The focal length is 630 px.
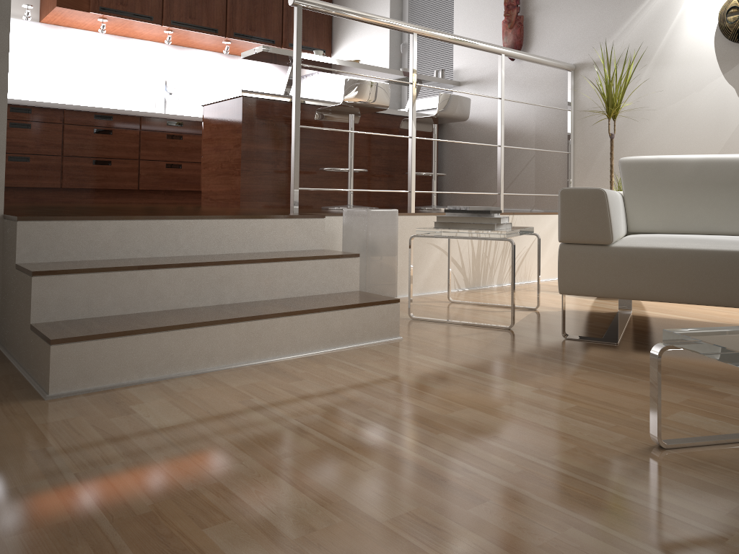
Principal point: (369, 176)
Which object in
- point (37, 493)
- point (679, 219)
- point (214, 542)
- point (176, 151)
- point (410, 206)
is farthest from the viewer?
point (176, 151)

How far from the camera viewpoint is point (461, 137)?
5.28 meters

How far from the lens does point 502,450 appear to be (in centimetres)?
133

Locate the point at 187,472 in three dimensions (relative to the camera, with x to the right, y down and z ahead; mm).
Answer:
(-346, 565, 1205)

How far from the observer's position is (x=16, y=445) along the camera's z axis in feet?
4.33

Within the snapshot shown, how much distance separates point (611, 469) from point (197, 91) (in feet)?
19.3

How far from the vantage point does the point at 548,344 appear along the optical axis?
2.32 m

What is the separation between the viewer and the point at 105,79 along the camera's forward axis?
5919mm

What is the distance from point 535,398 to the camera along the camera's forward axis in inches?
66.4

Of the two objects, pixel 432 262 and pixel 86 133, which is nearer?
pixel 432 262

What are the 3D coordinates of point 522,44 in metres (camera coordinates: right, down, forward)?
(1.17, -1.00, 4.82)

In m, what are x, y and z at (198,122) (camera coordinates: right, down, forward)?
(-1.58, -0.49, 5.82)

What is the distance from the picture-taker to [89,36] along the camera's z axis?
5.83 m

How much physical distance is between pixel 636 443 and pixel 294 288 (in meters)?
1.34

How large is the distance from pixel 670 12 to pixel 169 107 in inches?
172

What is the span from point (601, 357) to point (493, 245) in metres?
1.73

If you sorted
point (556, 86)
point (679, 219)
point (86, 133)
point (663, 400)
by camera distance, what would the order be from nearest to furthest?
point (663, 400) → point (679, 219) → point (556, 86) → point (86, 133)

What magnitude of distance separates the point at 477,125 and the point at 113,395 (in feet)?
12.9

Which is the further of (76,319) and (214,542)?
(76,319)

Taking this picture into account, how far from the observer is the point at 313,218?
2.74 metres

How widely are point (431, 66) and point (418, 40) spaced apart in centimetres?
34

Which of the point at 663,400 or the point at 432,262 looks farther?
the point at 432,262

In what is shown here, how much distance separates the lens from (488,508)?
1078 mm
